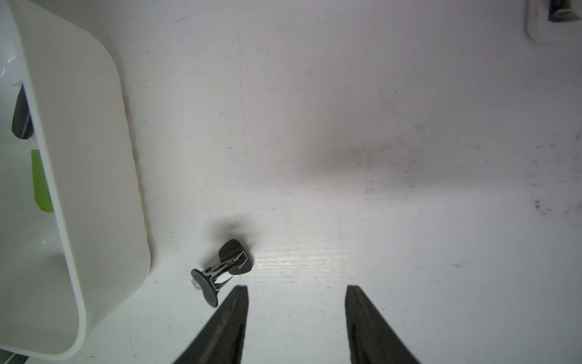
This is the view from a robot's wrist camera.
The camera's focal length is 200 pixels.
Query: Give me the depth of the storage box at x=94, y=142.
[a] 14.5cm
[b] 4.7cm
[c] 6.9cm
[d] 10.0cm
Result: [a]
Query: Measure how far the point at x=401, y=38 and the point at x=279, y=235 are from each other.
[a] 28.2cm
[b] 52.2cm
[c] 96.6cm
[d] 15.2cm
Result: [d]
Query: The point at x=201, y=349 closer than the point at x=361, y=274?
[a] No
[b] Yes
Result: [b]
